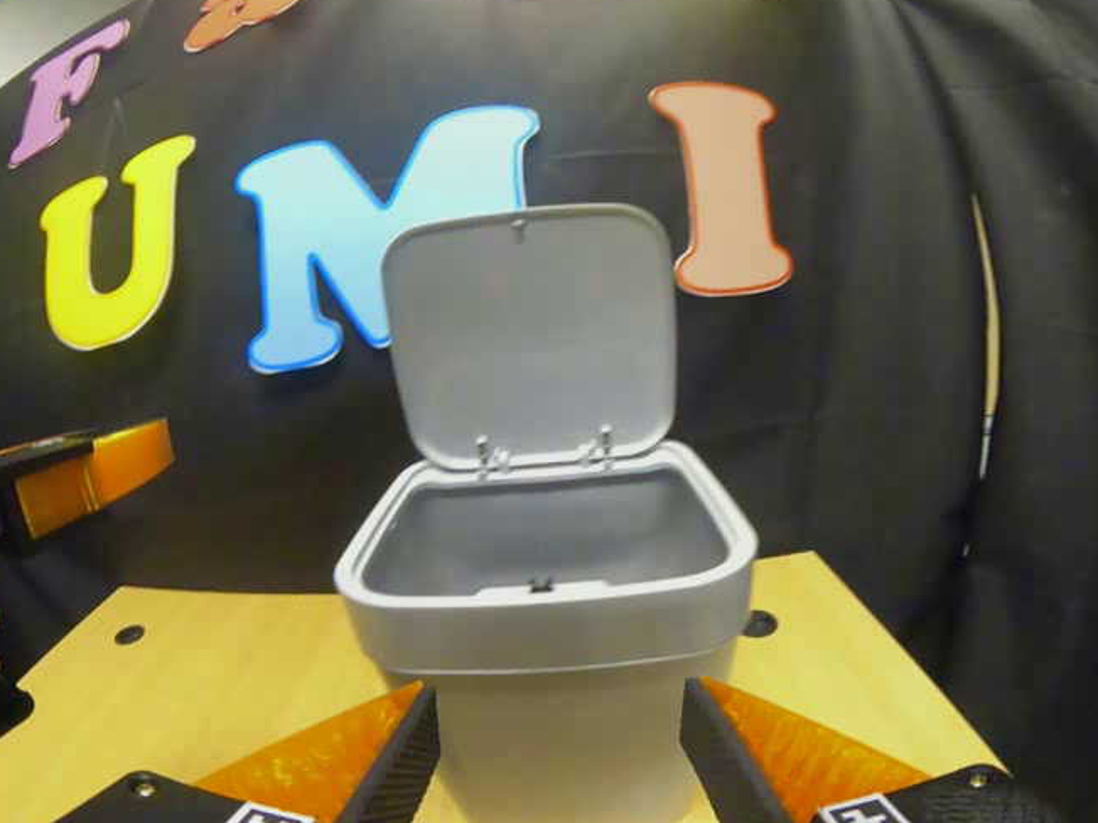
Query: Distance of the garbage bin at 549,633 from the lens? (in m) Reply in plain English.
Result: The estimated depth of the garbage bin at 549,633 from the camera is 0.230 meters.
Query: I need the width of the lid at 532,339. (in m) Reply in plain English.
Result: From the image, the width of the lid at 532,339 is estimated at 0.196 meters.
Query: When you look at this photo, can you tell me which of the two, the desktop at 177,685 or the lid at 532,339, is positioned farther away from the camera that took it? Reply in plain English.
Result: Of the desktop at 177,685 and the lid at 532,339, the more distant from the viewpoint is the desktop.
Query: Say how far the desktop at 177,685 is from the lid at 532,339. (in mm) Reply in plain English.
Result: The Euclidean distance from the desktop at 177,685 to the lid at 532,339 measures 611 millimeters.
